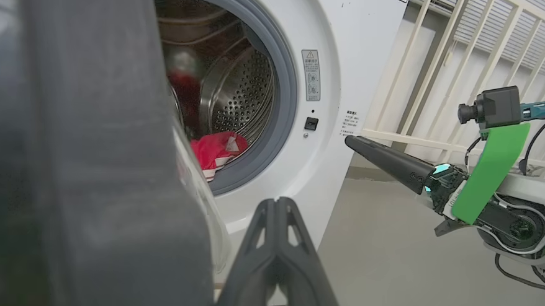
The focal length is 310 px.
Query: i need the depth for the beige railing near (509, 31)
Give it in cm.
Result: It's roughly 126.7 centimetres from the lens.
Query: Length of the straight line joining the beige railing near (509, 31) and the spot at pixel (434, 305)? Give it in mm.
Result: It's about 1217 millimetres.
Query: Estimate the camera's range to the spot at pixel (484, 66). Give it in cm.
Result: Looks like 142.7 centimetres.
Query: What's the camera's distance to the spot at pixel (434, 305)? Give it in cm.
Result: Roughly 80.5 centimetres from the viewpoint.
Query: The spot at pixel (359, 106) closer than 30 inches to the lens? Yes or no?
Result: yes
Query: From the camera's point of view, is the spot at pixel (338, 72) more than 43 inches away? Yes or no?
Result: no
